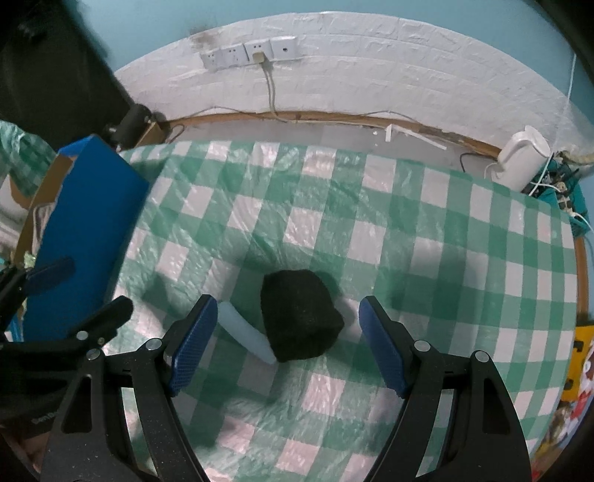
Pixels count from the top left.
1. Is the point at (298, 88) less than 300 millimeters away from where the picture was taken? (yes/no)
no
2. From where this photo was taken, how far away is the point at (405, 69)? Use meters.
0.452
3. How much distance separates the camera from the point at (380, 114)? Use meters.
0.645
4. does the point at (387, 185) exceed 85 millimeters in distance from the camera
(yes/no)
yes
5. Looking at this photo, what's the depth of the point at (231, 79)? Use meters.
0.645
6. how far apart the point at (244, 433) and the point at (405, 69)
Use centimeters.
81.9
